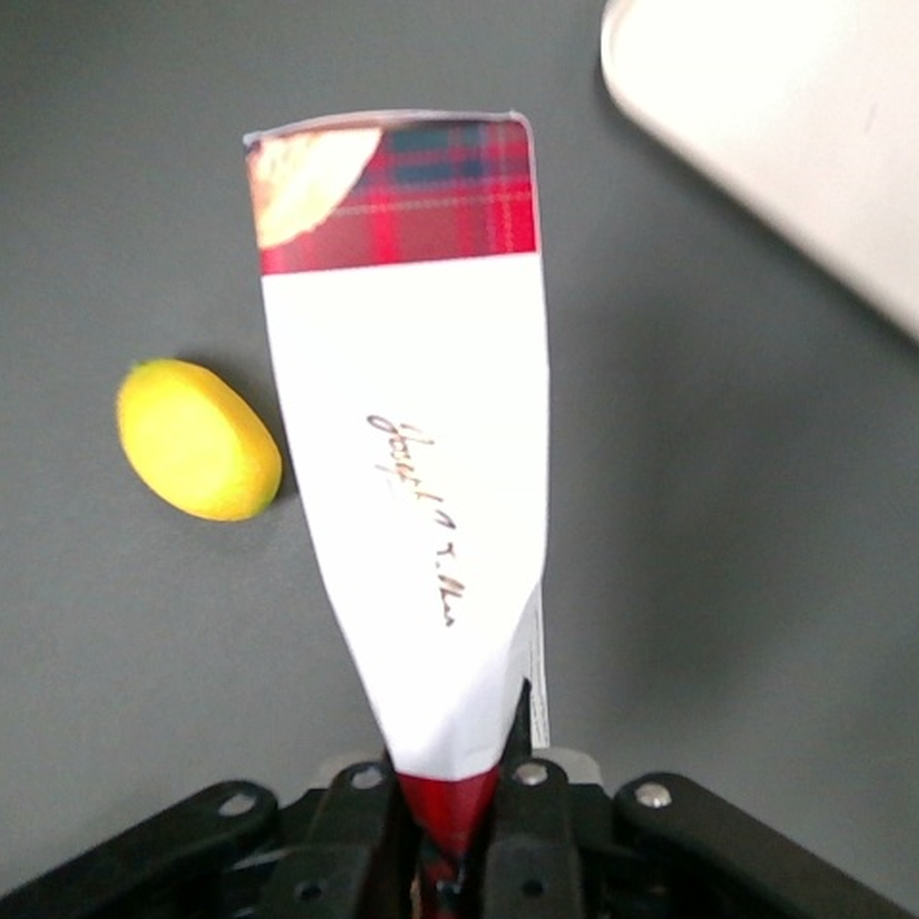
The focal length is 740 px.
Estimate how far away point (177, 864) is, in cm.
9.6
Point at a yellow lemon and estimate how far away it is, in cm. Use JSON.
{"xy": [200, 448], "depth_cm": 29.7}
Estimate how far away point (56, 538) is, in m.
0.344
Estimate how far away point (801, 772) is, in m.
0.358
